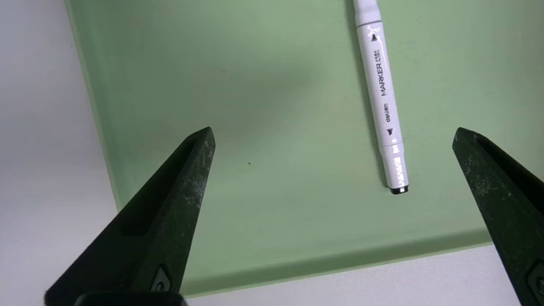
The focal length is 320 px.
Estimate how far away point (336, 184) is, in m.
0.235
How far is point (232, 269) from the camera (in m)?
0.239
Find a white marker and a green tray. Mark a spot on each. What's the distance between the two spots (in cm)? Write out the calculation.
White marker: at (379, 79), depth ≈ 21.0 cm
Green tray: at (188, 65), depth ≈ 21.3 cm
Difference across the image ≈ 12.6 cm
Depth difference = 21.3 - 21.0 = 0.3 cm
Distance = √(difference across the image² + depth difference²) = √(12.6² + 0.3²) = 12.6 cm
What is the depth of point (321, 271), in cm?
24.0
